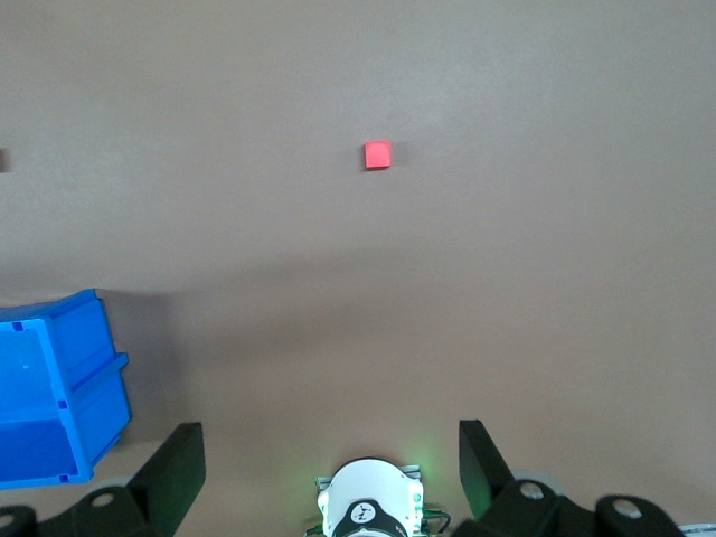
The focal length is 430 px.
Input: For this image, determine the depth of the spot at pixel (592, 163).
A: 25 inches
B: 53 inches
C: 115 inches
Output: A
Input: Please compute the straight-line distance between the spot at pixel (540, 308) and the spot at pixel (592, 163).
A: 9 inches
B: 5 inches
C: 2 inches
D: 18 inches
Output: A
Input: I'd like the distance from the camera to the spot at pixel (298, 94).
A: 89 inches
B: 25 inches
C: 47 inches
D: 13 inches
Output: B
